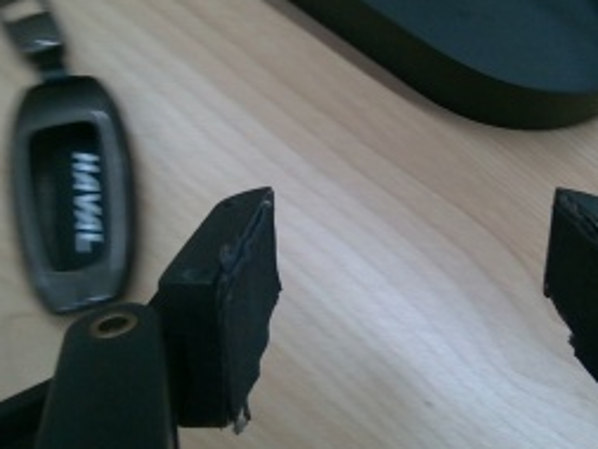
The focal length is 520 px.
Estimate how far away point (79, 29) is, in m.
0.218
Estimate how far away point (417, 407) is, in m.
0.172
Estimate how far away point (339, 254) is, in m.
0.191
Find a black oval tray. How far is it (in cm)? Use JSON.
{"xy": [521, 10], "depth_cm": 25.0}
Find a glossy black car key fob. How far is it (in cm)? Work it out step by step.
Location: (72, 164)
Endpoints: (10, 152), (123, 139)
Span in pixels = √((123 − 10)² + (152 − 139)²) = 114 px
True span ≈ 3.7 cm
Depth = focal length × true span ÷ span in pixels = 520 × 3.7 ÷ 114 = 16.9 cm
